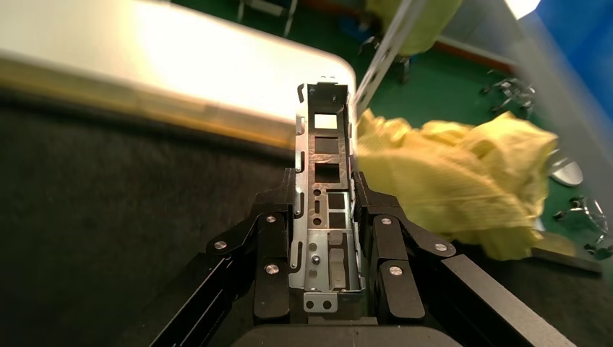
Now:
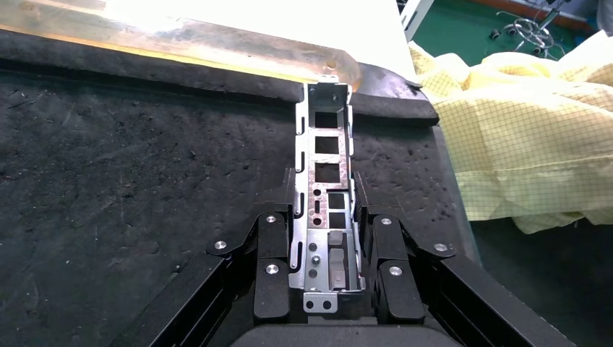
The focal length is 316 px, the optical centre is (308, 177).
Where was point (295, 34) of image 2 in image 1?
[278, 109]
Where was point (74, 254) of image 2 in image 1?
[156, 217]
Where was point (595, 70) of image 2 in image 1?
[476, 143]
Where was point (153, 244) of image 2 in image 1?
[190, 218]
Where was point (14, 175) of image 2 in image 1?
[132, 181]
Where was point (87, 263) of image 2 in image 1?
[161, 222]
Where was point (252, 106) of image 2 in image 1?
[245, 155]
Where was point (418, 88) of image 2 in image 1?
hidden
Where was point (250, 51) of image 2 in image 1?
[248, 123]
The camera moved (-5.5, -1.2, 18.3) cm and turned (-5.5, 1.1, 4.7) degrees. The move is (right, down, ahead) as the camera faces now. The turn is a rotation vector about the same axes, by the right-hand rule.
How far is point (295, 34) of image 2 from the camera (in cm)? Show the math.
In image 1: (278, 109)
Lens distortion: small
Without the rotation = (278, 109) rotated by (5.5, -1.1, -4.7) degrees = (264, 79)
Parallax in y = 79 − 34 = 45 px
Pixels from centre = 79 − 177 = -98 px
Depth = (focal length × move down − pixels from centre × move ahead) ÷ parallax = (316 × (-1.2) − (-98) × 18.3) ÷ 45 = (-379.2 − (-1793.4)) ÷ 45 = 1414.2 ÷ 45 = 31.4 cm
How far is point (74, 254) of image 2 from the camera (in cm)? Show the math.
In image 1: (156, 217)
Lens distortion: small
Without the rotation = (156, 217) rotated by (5.5, -1.1, -4.7) degrees = (152, 199)
Parallax in x = 152 − 74 = 78 px
Pixels from centre = 152 − 308 = -156 px
Depth = (focal length × move right − pixels from centre × move ahead) ÷ parallax = (316 × (-5.5) − (-156) × 18.3) ÷ 78 = (-1738 − (-2854.8)) ÷ 78 = 1116.8 ÷ 78 = 14.3 cm
